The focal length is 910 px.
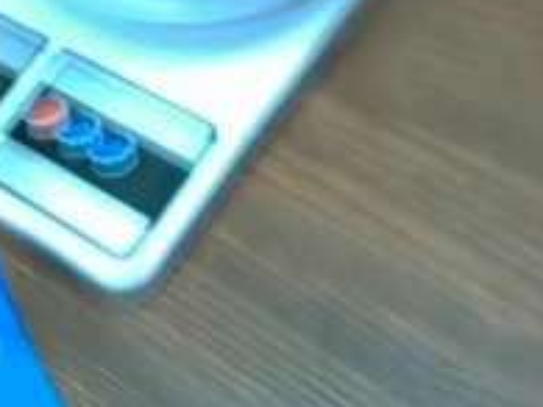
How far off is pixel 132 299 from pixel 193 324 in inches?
0.84

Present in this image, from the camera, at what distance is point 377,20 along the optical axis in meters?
0.355

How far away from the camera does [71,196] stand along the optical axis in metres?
0.290

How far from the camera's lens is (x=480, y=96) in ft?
1.108

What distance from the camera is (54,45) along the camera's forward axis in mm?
317

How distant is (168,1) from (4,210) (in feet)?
0.295

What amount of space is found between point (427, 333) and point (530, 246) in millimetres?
47

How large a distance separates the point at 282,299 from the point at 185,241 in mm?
37

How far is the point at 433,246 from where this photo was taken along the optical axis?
0.305m

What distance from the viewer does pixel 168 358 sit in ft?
0.921

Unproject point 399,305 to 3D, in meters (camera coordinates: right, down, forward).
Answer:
(0.038, 0.031, 0.294)

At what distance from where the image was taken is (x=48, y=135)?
30.1 centimetres

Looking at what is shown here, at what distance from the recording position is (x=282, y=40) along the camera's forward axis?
319 millimetres

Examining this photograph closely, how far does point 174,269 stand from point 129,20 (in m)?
0.088

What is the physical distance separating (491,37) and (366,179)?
0.081m

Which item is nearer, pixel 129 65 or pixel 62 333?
pixel 62 333

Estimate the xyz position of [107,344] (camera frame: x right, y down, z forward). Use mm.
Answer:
(-52, 44, 282)

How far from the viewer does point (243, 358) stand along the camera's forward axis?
0.282m

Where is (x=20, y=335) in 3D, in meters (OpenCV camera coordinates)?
(-0.066, 0.035, 0.231)
